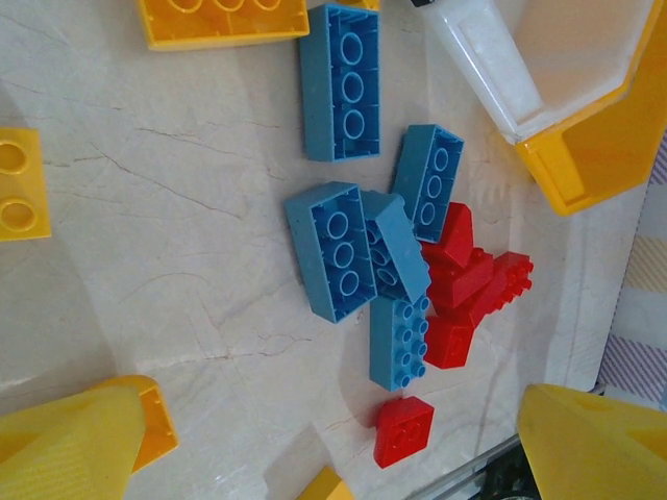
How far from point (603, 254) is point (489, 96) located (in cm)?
43.3

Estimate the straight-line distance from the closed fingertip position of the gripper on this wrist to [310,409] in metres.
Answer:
0.159

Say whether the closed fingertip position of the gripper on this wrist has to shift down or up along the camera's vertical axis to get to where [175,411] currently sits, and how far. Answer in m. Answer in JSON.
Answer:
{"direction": "down", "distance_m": 0.038}

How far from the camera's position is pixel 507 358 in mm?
410

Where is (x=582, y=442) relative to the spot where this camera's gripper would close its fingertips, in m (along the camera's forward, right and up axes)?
(-0.022, 0.044, 0.002)

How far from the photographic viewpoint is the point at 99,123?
0.142m

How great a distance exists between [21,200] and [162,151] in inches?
2.14

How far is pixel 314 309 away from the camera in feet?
0.704

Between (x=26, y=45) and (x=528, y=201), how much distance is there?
368 millimetres

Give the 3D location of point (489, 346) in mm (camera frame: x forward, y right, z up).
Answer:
(377, 150, -88)

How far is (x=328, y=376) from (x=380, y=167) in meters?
0.128

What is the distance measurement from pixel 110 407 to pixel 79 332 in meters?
0.087

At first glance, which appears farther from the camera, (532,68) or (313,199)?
(532,68)

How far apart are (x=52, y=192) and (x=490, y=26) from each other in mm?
211

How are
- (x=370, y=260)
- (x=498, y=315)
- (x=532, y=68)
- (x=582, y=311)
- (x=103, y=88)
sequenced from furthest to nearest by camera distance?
(x=582, y=311), (x=498, y=315), (x=532, y=68), (x=370, y=260), (x=103, y=88)

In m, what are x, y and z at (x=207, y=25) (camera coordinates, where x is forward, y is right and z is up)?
(0.141, -0.042, 0.079)

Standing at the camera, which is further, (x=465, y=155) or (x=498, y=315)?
(x=498, y=315)

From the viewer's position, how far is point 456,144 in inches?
9.62

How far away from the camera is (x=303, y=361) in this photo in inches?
9.02

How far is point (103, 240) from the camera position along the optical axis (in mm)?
150

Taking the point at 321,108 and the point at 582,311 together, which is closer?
the point at 321,108

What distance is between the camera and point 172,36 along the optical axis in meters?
0.132

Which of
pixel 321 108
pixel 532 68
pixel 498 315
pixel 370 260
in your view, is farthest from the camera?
pixel 498 315

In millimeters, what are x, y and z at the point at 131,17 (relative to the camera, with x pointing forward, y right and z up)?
(142, -69, 82)

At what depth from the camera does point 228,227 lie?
18.2 cm

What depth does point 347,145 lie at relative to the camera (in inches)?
7.70

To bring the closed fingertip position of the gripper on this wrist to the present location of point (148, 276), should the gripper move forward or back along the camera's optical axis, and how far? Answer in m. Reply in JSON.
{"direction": "forward", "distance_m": 0.071}
